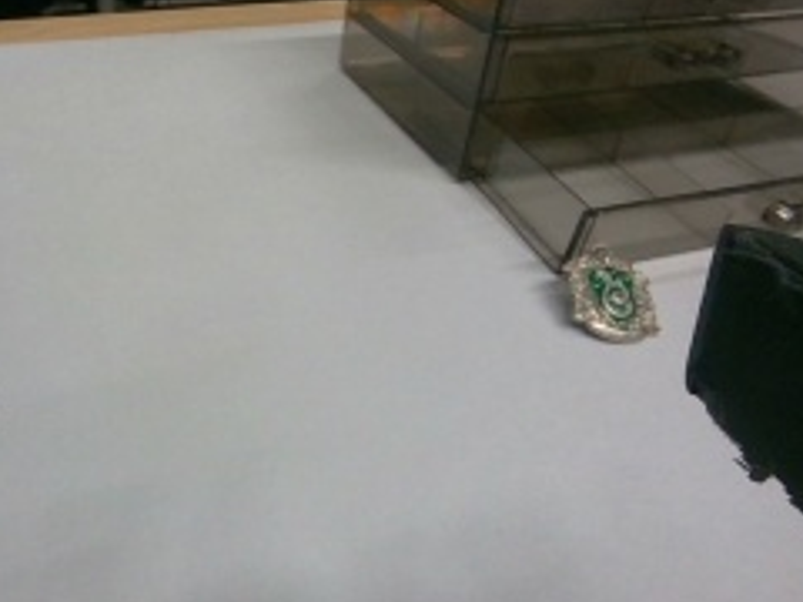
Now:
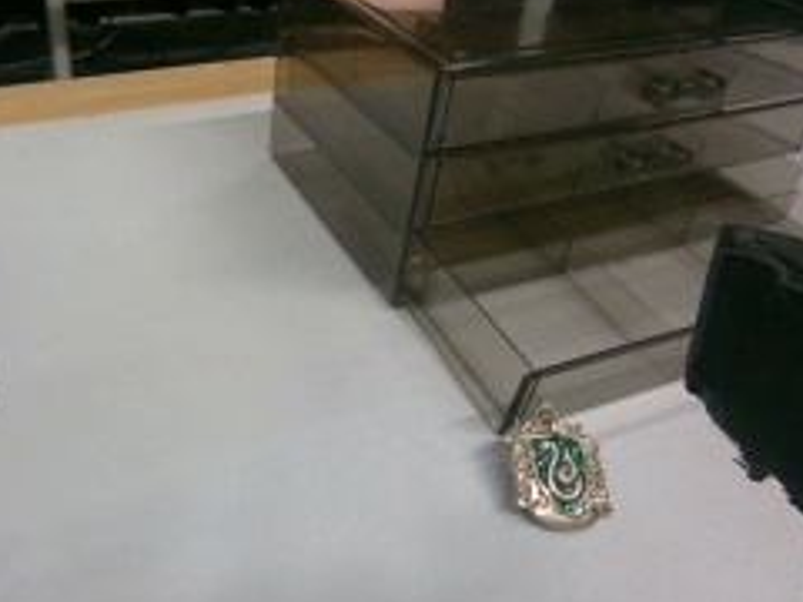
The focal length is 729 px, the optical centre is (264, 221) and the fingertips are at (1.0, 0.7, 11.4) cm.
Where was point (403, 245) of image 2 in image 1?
[470, 121]
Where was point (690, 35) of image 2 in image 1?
out of view
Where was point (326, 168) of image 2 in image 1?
[395, 76]
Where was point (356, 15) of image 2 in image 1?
out of view
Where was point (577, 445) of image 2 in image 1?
[629, 276]
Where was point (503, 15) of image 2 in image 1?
out of view
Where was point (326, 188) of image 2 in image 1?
[395, 93]
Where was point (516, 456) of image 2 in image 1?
[574, 281]
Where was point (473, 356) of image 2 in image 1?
[534, 218]
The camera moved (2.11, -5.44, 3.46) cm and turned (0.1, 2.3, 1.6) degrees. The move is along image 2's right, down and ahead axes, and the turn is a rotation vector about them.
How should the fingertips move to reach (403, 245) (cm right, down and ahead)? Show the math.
Same point in image 1: (470, 121)
Lens distortion: small
Corrected for the turn = (470, 121) rotated by (-0.1, -2.3, -1.6) degrees = (436, 118)
Disparity in y = 118 - 245 = -127 px
Pixels from centre = 118 - 221 = -103 px
Depth = (focal length * move down - pixels from centre * move ahead) / disparity = (729 * (-5.44) - (-103) * 3.46) / (-127) = (-3965.76 - (-356.38)) / (-127) = -3609.38 / (-127) = 28.4 cm
Right of the camera = (x - centre x) * depth / focal length = (403 - 264) * 28.4 / 729 = 5.4 cm
Down from the camera = (y - centre y) * depth / focal length = (245 - 221) * 28.4 / 729 = 0.9 cm
Offset = (right, down, depth) - fingertips = (5.4, 0.9, 28.4) - (1.0, 0.7, 11.4) = (4.4, 0.2, 17.0) cm
Would closing now pinch that exact spot? no
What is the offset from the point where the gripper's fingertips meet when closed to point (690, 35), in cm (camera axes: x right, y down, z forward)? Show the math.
Same point in image 1: out of view, so can't triangulate
Depth ≈ 28.4 cm
Right of the camera ≈ 16.8 cm
Down from the camera ≈ -7.3 cm
Offset = (right, down, depth) - fingertips = (16.8, -7.3, 28.4) - (1.0, 0.7, 11.4) = (15.8, -8.0, 17.0) cm
Would closing now pinch that exact spot? no
